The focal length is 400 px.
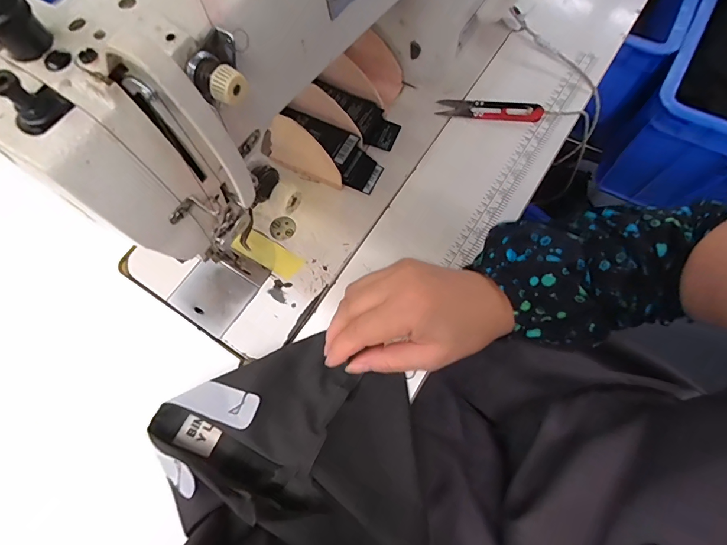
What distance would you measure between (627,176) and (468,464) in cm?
47.8

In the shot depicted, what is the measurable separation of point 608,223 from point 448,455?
0.846ft

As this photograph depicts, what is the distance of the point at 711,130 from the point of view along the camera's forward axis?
19.21 inches

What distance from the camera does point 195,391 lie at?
31.5 cm

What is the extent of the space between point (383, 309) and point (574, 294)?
139 millimetres

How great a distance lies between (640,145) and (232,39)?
0.575 metres

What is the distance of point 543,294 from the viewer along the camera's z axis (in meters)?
0.290

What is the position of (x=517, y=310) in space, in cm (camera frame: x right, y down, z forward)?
(10.8, 2.7, 28.3)

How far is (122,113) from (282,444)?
23.6 centimetres

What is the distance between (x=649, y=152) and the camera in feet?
1.794

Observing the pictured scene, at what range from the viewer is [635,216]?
345mm

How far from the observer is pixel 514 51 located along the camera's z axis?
17.33 inches

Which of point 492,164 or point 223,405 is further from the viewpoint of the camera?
point 492,164

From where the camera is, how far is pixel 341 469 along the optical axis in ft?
0.973

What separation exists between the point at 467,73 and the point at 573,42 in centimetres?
44.6

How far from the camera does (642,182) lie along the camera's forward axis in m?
0.590

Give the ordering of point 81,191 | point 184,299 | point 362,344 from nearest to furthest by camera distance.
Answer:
point 81,191 → point 362,344 → point 184,299

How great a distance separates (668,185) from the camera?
57.1cm

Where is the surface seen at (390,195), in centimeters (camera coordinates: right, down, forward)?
(2.7, -7.5, 39.2)

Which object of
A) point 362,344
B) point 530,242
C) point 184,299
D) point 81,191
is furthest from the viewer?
point 184,299

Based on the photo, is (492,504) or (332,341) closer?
(332,341)

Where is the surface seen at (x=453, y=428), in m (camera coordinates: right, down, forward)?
(0.096, 0.168, 0.431)
